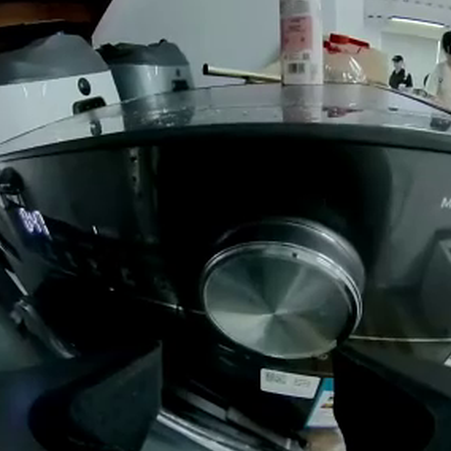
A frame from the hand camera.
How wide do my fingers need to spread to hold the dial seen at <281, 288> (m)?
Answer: 0.06
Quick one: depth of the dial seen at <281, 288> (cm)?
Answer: 8
